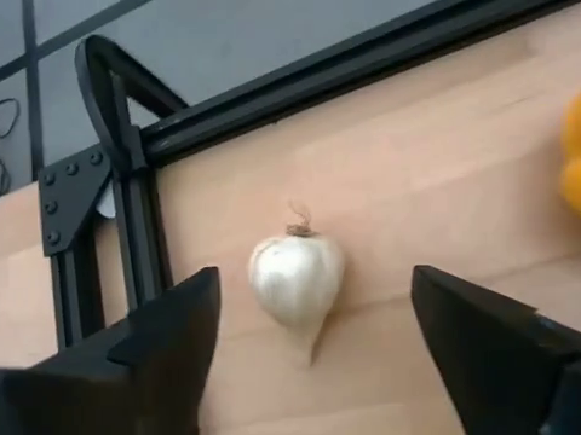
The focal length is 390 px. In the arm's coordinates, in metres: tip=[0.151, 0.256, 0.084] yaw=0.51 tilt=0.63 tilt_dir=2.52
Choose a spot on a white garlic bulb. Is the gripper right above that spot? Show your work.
White garlic bulb: at (295, 277)
Where the gripper would land: (355, 297)
Offset right in the picture ≈ -0.020 m
Offset up in the picture ≈ 0.008 m
Picture right, in the arm's axes = (cos(yaw), sin(yaw)) = (cos(0.51), sin(0.51)) = (0.873, 0.488)
Picture up, in the arm's axes = (-sin(yaw), cos(yaw)) = (-0.488, 0.873)
Move = offset right · picture right + offset up · picture up = -0.020 · (0.873, 0.488) + 0.008 · (-0.488, 0.873) = (-0.021, -0.003) m
Goal = tip + move = (0.151, 0.256) + (-0.021, -0.003) = (0.130, 0.253) m
Distance to move = √((-0.021)² + (-0.003)²) = 0.021 m
Lined up (within 0.02 m)? 0.021 ≥ 0.02, so no
